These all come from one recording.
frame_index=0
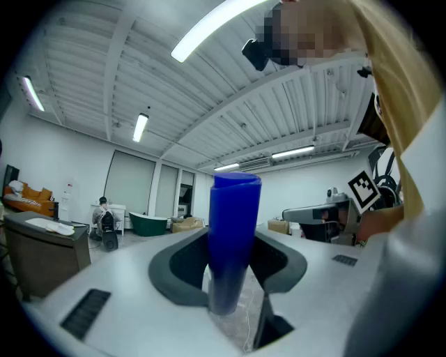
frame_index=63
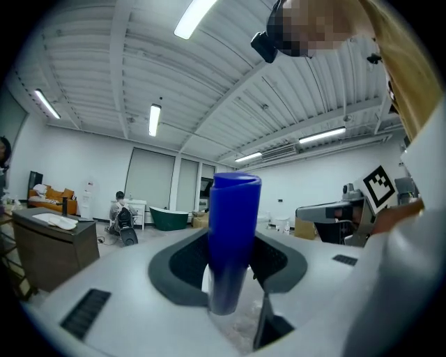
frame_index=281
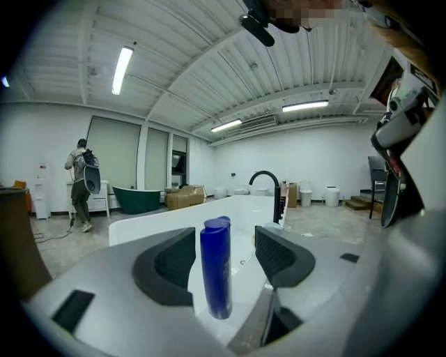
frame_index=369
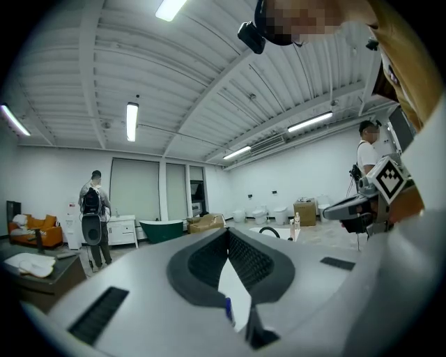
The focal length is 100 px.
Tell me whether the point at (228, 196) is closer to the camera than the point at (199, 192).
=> No
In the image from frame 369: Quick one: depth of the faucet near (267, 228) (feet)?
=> 2.4ft
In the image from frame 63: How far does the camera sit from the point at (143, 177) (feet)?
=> 10.1ft
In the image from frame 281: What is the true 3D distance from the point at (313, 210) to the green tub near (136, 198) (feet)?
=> 14.0ft
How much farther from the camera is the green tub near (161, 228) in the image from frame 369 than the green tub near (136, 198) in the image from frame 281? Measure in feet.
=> 1.1ft
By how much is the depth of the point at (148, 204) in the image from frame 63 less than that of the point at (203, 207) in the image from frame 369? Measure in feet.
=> 4.0ft
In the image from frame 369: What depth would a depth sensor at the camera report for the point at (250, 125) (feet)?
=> 8.6ft
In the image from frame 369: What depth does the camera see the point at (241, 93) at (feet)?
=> 5.3ft
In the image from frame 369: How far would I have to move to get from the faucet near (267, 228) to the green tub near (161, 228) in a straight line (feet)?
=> 8.8ft
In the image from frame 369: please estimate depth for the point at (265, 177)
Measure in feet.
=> 13.4ft
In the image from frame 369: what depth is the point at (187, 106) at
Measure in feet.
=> 5.8ft
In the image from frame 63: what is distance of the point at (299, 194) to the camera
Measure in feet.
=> 10.5ft
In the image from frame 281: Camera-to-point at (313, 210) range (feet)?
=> 6.9ft
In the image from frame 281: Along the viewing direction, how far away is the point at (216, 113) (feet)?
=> 9.7ft
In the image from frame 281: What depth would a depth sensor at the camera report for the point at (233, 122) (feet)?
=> 9.7ft
